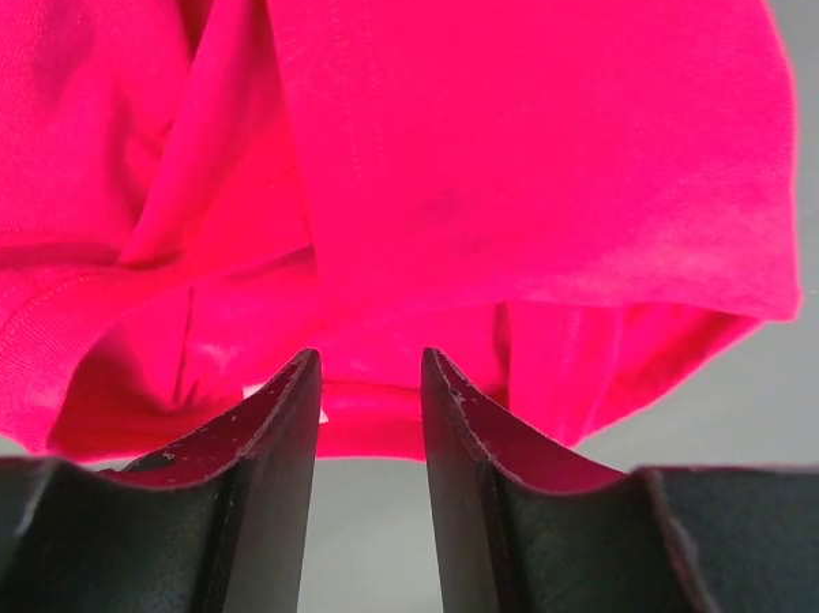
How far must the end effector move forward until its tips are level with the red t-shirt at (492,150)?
That'd be 4.5 cm.
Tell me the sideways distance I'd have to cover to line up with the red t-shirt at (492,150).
It's 3.5 cm to the right.
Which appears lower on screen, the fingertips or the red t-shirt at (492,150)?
The fingertips are lower in the image.
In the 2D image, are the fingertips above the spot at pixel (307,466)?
Yes.
